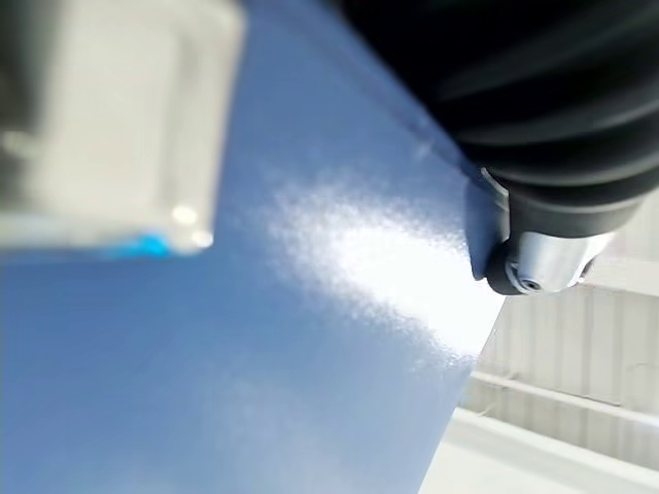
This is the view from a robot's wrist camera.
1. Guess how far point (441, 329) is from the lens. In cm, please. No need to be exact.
Around 9 centimeters.
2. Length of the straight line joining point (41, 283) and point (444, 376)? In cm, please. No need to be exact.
About 9 centimeters.
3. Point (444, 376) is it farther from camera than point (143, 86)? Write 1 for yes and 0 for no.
1
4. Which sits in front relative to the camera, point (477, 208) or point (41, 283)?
Point (41, 283) is closest.
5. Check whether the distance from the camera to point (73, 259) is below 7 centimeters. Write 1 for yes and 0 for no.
1
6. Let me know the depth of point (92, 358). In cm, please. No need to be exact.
Around 4 centimeters.
